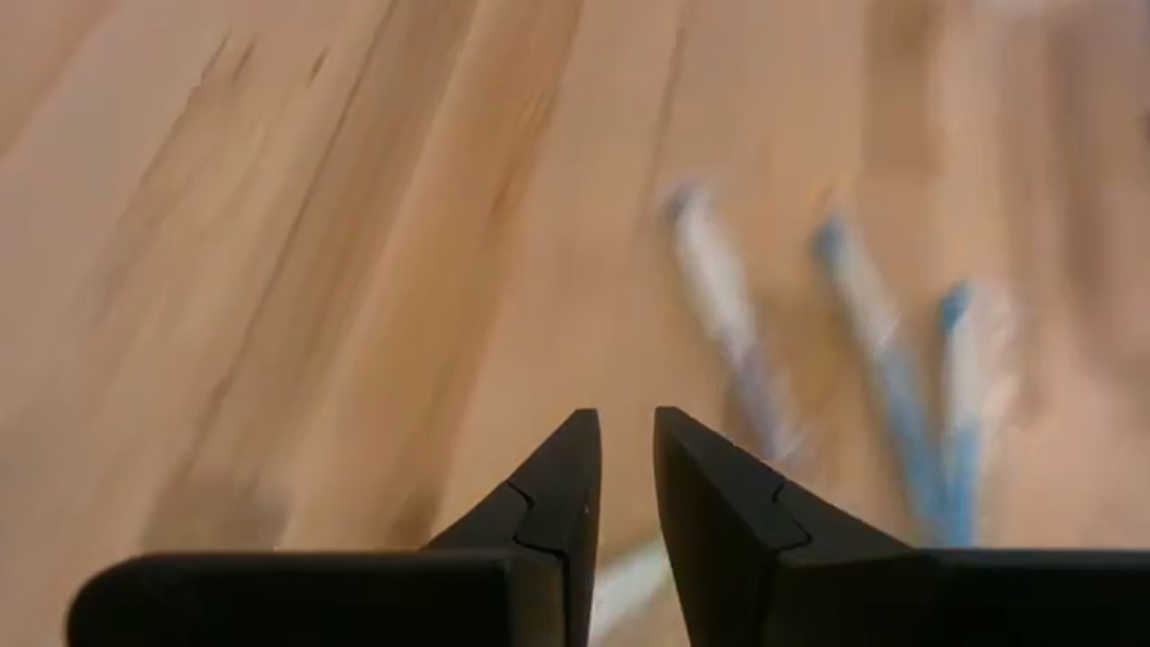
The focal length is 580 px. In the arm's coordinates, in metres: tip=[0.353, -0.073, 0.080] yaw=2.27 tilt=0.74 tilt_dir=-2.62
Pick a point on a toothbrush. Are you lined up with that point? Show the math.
Toothbrush: at (852, 272)
Going straight down, the gripper lands at: (568, 488)
Offset right in the picture: about 0.112 m
Offset up in the picture: about 0.083 m
Picture right, in the arm's axes = (cos(yaw), sin(yaw)) = (cos(2.27), sin(2.27)) = (-0.644, 0.765)
Picture up, in the arm's axes = (-sin(yaw), cos(yaw)) = (-0.765, -0.644)
Move = offset right * picture right + offset up * picture up = 0.112 * (-0.644, 0.765) + 0.083 * (-0.765, -0.644) = (-0.136, 0.032) m
New position = tip + move = (0.353, -0.073) + (-0.136, 0.032) = (0.217, -0.041) m
Length of the move = sqrt((-0.136)^2 + 0.032^2) = 0.140 m
Lined up (within 0.02 m)? 0.140 >= 0.02, so no
